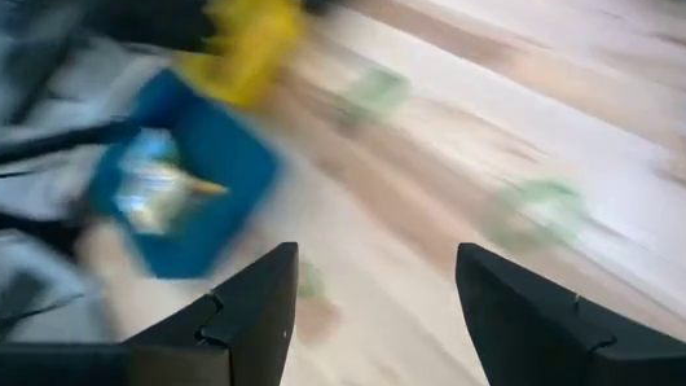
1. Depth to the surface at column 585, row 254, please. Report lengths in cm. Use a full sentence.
The z-distance from the camera to the surface at column 585, row 254 is 30.3cm.
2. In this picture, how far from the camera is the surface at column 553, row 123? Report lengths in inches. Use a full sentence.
From where the picture was taken, the surface at column 553, row 123 is about 13.5in away.
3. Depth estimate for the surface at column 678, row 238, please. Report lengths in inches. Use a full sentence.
The camera is separated from the surface at column 678, row 238 by 11.0in.
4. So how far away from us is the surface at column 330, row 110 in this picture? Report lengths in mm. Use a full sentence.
The surface at column 330, row 110 sits 468mm from the camera.
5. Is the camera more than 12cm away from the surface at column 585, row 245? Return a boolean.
true
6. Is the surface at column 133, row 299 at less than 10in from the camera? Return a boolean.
false
